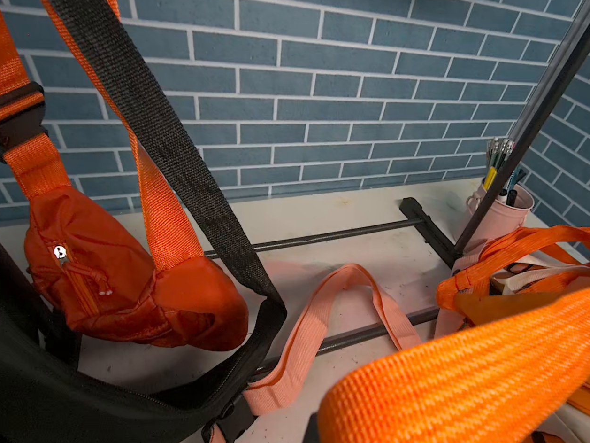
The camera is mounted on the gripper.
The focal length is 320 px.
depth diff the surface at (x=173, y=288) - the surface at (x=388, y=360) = 165 millimetres
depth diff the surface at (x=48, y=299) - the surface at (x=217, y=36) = -128 millimetres
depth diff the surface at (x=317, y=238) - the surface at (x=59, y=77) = 118 millimetres
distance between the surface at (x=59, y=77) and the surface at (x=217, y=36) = 195 millimetres
